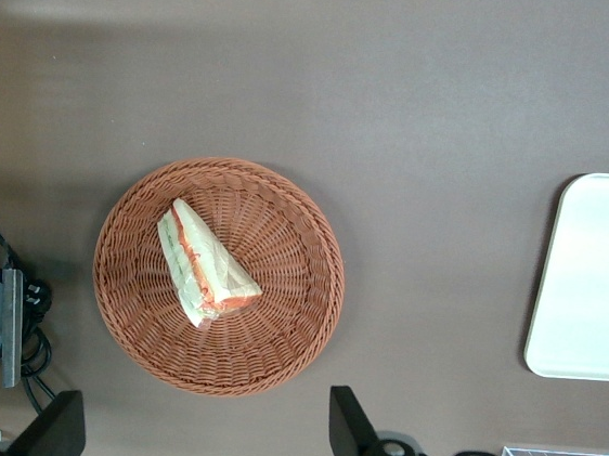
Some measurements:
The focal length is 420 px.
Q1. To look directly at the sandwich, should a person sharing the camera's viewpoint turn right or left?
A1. Left.

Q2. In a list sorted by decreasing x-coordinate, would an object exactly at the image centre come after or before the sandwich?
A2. Before.

